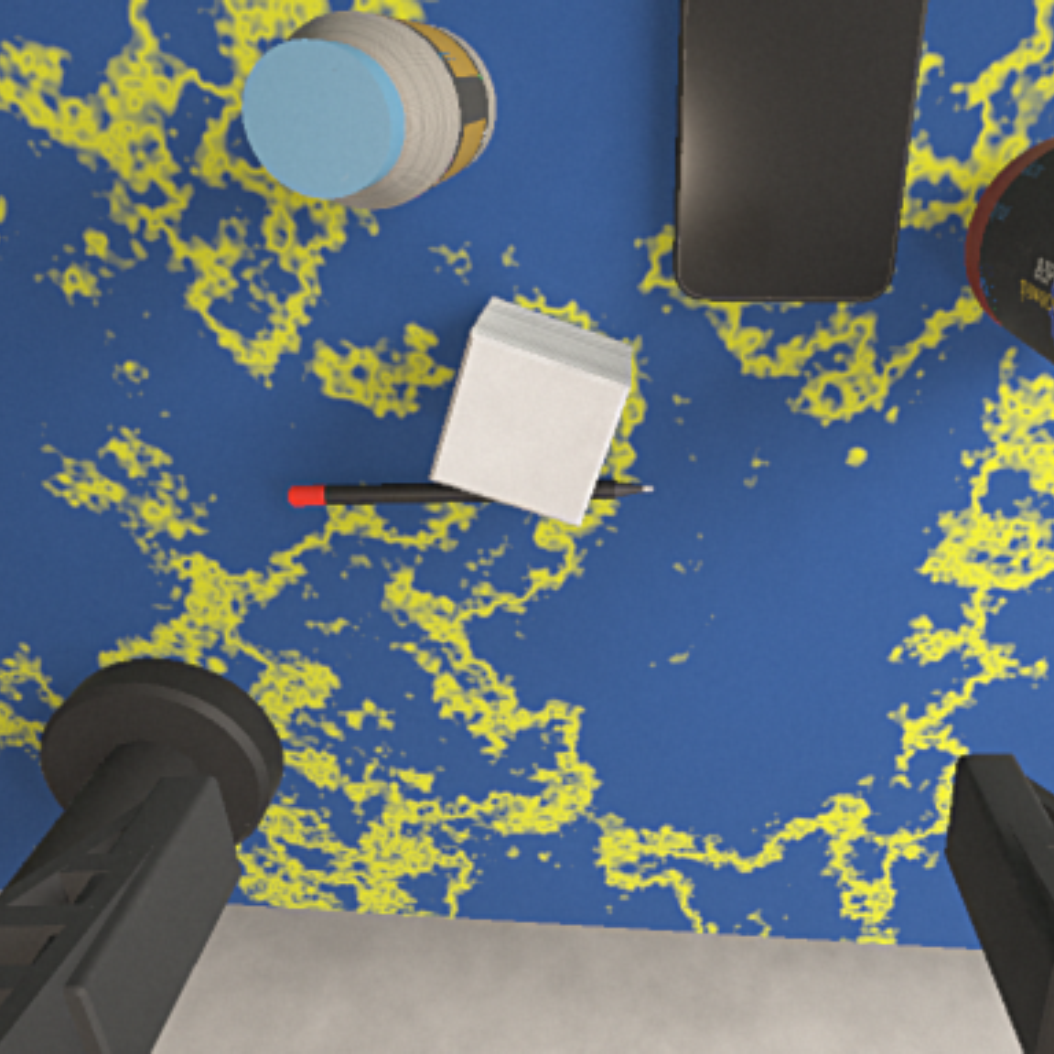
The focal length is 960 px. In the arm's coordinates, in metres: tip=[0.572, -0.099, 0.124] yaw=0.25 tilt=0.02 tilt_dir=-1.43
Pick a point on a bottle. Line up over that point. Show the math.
Bottle: at (369, 108)
Going straight down, the gripper lands at: (618, 407)
Gap right in the image ≈ -0.046 m
Gap up in the image ≈ 0.084 m
Image right, in the arm's axes = (cos(yaw), sin(yaw)) = (cos(0.25), sin(0.25)) = (0.969, 0.247)
Image up, in the arm's axes = (-sin(yaw), cos(yaw)) = (-0.247, 0.969)
Move = gap right × image right + gap up × image up = -0.046 × (0.969, 0.247) + 0.084 × (-0.247, 0.969) = (-0.065, 0.070) m
New position = tip + move = (0.572, -0.099) + (-0.065, 0.070) = (0.507, -0.029) m
Length of the move = √((-0.065)² + 0.070²) = 0.096 m
Lined up to begin with (within 0.02 m)? 0.096 ≥ 0.02, so no
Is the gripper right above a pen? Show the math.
Pen: at (424, 492)
Going straight down, the gripper lands at: (618, 407)
Gap right in the image ≈ -0.072 m
Gap up in the image ≈ -0.045 m
Image right, in the arm's axes = (cos(yaw), sin(yaw)) = (cos(0.25), sin(0.25)) = (0.969, 0.247)
Image up, in the arm's axes = (-sin(yaw), cos(yaw)) = (-0.247, 0.969)
Move = gap right × image right + gap up × image up = -0.072 × (0.969, 0.247) + (-0.045) × (-0.247, 0.969) = (-0.059, -0.061) m
New position = tip + move = (0.572, -0.099) + (-0.059, -0.061) = (0.513, -0.160) m
Length of the move = √((-0.059)² + (-0.061)²) = 0.085 m
Lined up (within 0.02 m)? 0.085 ≥ 0.02, so no
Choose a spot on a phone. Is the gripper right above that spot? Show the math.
Phone: at (791, 146)
Going straight down, the gripper lands at: (618, 407)
Gap right in the image ≈ 0.054 m
Gap up in the image ≈ 0.068 m
Image right, in the arm's axes = (cos(yaw), sin(yaw)) = (cos(0.25), sin(0.25)) = (0.969, 0.247)
Image up, in the arm's axes = (-sin(yaw), cos(yaw)) = (-0.247, 0.969)
Move = gap right × image right + gap up × image up = 0.054 × (0.969, 0.247) + 0.068 × (-0.247, 0.969) = (0.036, 0.079) m
New position = tip + move = (0.572, -0.099) + (0.036, 0.079) = (0.608, -0.020) m
Length of the move = √(0.036² + 0.079²) = 0.087 m
Lined up (within 0.02 m)? 0.087 ≥ 0.02, so no
